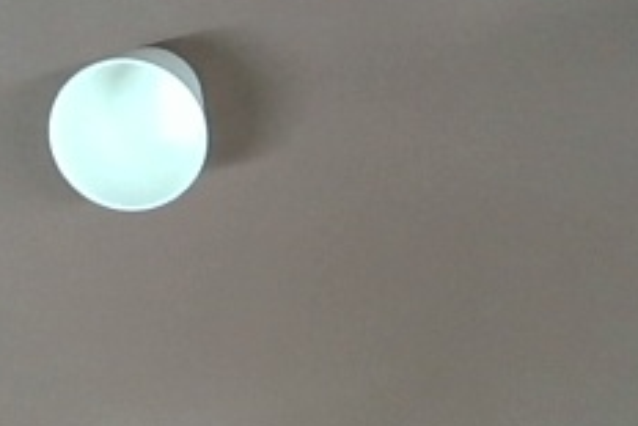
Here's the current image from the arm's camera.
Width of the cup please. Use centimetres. around 7.5 centimetres
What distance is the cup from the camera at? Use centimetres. around 51.4 centimetres
